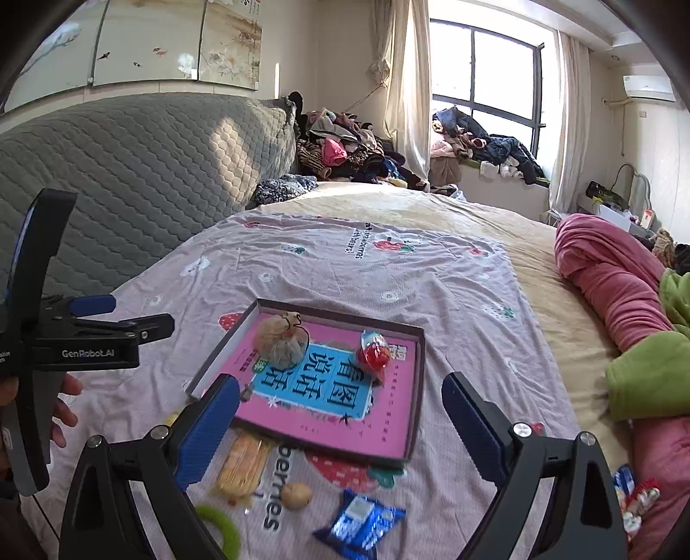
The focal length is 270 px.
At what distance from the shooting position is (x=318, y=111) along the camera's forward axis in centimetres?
167.6

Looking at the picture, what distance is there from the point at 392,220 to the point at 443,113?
2295 millimetres

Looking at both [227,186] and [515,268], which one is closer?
[515,268]

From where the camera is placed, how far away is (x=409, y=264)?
0.63m

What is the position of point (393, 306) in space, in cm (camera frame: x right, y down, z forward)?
(9.6, 0.9, 50.1)

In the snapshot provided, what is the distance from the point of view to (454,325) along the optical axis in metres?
0.46

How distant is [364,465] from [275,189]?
1.22 metres

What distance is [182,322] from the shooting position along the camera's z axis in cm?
45.1

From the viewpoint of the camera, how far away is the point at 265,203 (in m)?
1.18

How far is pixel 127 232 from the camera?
574 mm

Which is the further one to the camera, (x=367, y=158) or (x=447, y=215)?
(x=367, y=158)

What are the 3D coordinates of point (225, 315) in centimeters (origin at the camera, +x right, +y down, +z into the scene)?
(-22.5, 2.8, 47.7)

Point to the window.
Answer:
(451, 64)

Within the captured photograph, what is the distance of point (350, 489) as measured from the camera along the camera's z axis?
0.24 metres

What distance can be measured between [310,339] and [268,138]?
1.28 meters

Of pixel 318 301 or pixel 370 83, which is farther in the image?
pixel 370 83

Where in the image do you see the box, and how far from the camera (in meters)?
(420, 388), 0.335 meters

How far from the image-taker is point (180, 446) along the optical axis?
61 mm

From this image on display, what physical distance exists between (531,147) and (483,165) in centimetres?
110.6

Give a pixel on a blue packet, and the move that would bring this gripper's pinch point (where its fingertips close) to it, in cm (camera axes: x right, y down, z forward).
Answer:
[359, 524], offset (1.5, 17.8, 5.8)
